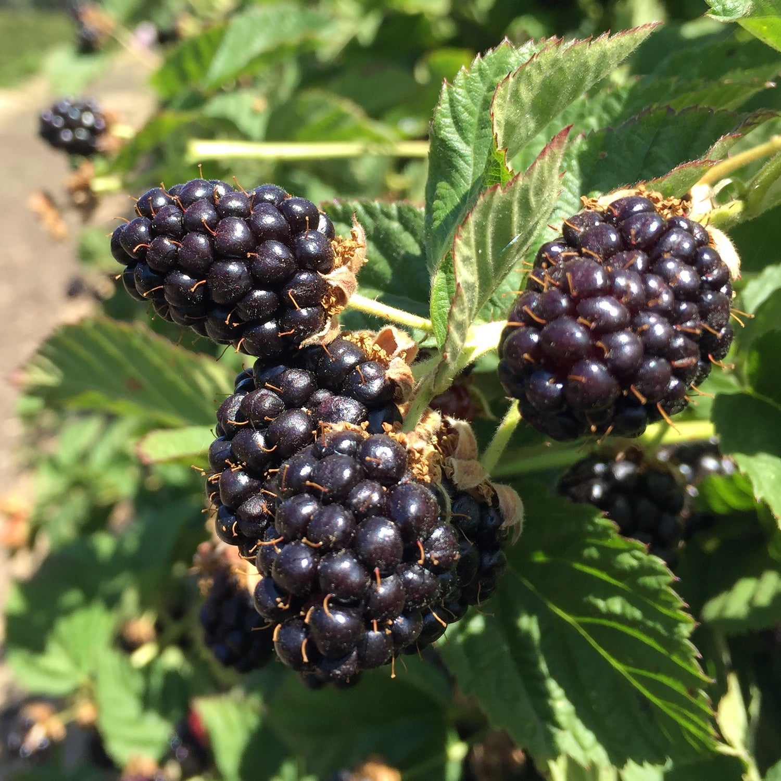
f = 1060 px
Estimate the green leaf @ (584, 646)'s real width, not how big it looks in the image.
About 1.4in.

Looking at the picture, what's the actual width of the blackberry @ (351, 557)?
About 0.9in, judging by the image.

For the green leaf @ (584, 646) and the blackberry @ (351, 557), whose distance to the camera is larger?
The green leaf lies farther out.

